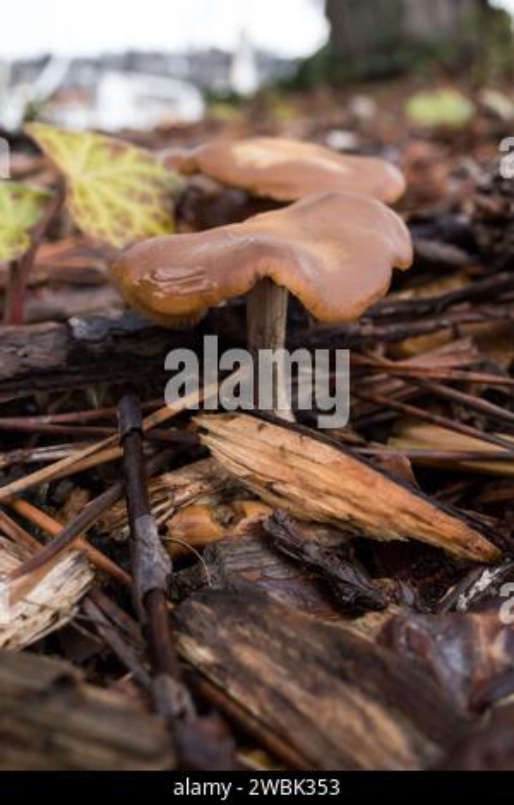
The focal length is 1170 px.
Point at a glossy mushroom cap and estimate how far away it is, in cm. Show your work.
Pixel: (278, 252)
Edge pixels: (117, 280), (408, 242)
Apparent size = √((408 − 117)² + (280 − 242)²) = 293 px
Real size ≈ 5.1 cm
Depth = focal length × real size / apparent size = 1170 × 5.1 / 293 = 20.4 cm
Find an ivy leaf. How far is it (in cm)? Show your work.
Pixel: (110, 185)
Edge pixels: (31, 124), (170, 232)
Apparent size = √((170 − 31)² + (232 − 124)²) = 176 px
Real size ≈ 4.1 cm
Depth = focal length × real size / apparent size = 1170 × 4.1 / 176 = 27.3 cm
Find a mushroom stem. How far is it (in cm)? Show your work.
Pixel: (269, 338)
Edge pixels: (262, 280), (281, 418)
Apparent size = √((281 − 262)² + (418 − 280)²) = 139 px
Real size ≈ 2.7 cm
Depth = focal length × real size / apparent size = 1170 × 2.7 / 139 = 22.7 cm
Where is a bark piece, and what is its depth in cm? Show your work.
Pixel: (336, 487)
Edge pixels: (196, 418), (497, 555)
Apparent size = √((497 − 196)² + (555 − 418)²) = 331 px
Real size ≈ 5.8 cm
Depth = focal length × real size / apparent size = 1170 × 5.8 / 331 = 20.5 cm
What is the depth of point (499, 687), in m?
0.17
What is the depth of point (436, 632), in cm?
17.8
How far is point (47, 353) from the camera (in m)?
0.22
